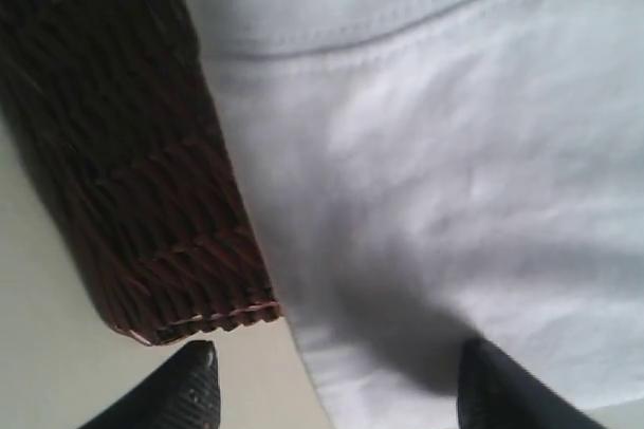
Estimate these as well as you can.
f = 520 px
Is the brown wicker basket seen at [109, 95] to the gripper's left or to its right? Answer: To center on the brown wicker basket seen at [109, 95], the arm must translate left.
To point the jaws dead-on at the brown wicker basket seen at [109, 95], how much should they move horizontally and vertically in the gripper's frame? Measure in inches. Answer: To line the gripper up with the brown wicker basket seen at [109, 95] in its own frame, it should move 3.8 in to the left and 2.0 in up.
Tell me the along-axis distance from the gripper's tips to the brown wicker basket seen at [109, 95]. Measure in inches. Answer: The forward distance from the fingertips along the tool axis to the brown wicker basket seen at [109, 95] is 5.2 in.
